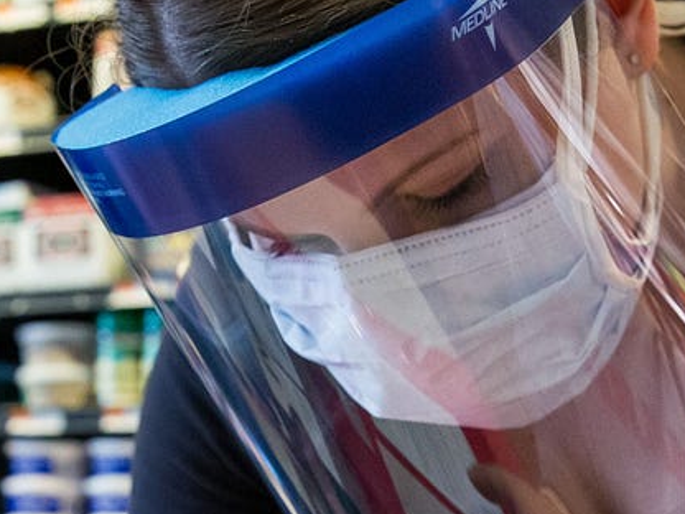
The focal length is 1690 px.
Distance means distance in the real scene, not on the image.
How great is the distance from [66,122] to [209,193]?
0.45 feet

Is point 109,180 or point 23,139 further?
point 23,139

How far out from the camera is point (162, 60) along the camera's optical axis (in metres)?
0.83

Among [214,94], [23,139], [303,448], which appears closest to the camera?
[214,94]

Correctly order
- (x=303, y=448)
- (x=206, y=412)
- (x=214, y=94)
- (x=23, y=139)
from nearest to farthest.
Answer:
(x=214, y=94) < (x=303, y=448) < (x=206, y=412) < (x=23, y=139)

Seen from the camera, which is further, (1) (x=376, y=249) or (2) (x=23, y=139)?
(2) (x=23, y=139)

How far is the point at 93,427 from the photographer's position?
3.38 meters

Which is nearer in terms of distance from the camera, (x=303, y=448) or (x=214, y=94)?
(x=214, y=94)

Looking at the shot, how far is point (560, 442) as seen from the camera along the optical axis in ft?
2.84

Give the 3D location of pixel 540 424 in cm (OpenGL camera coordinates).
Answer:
(10, -8, -86)

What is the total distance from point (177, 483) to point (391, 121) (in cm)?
43

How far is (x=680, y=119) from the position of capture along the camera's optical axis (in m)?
0.92

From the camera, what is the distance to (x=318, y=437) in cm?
90

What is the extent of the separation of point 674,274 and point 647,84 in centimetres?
10

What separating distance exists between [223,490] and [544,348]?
1.02 ft

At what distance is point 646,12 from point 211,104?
258 millimetres

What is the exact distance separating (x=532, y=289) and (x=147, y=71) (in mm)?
222

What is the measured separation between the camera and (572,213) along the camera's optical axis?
2.76 feet

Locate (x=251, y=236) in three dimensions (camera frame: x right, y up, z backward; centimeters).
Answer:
(-5, 1, -85)

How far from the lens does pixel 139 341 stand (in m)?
3.40

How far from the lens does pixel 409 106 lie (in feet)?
2.44

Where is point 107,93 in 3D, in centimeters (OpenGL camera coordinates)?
(-12, 9, -89)

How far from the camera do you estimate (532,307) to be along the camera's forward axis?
33.2 inches
